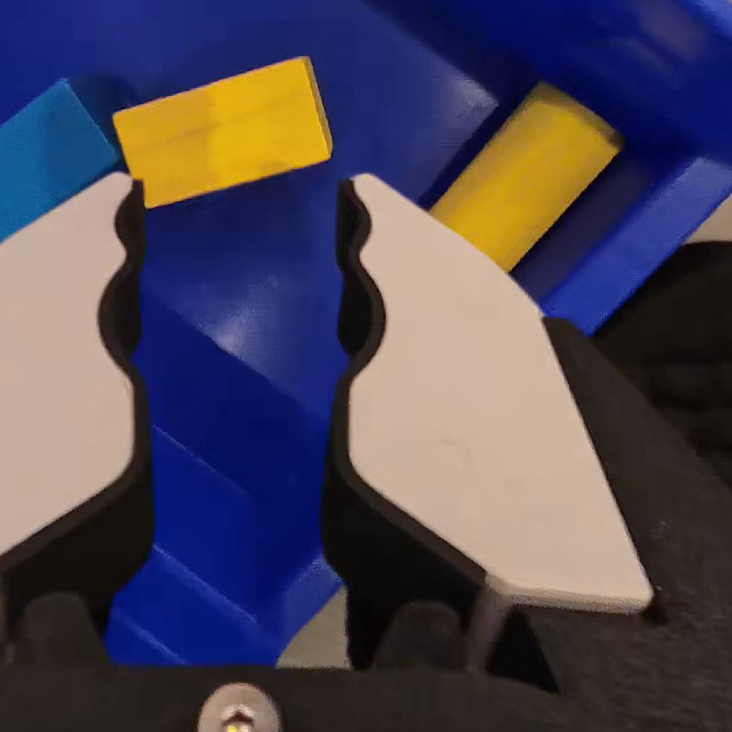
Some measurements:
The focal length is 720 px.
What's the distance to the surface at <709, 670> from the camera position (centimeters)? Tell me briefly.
The camera is separated from the surface at <709, 670> by 6.8 cm.
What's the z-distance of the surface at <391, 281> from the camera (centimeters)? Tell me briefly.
From where the picture was taken, the surface at <391, 281> is about 10.1 cm away.
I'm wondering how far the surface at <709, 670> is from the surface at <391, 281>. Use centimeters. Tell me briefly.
As the crow flies, the surface at <391, 281> to the surface at <709, 670> is 5.4 cm.
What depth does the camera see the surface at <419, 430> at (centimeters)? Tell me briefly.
Relative to the camera, the surface at <419, 430> sits at a depth of 8.2 cm.
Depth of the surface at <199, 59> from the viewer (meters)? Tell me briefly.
The range from the camera to the surface at <199, 59> is 0.218 m.
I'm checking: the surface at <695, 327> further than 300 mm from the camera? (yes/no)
no
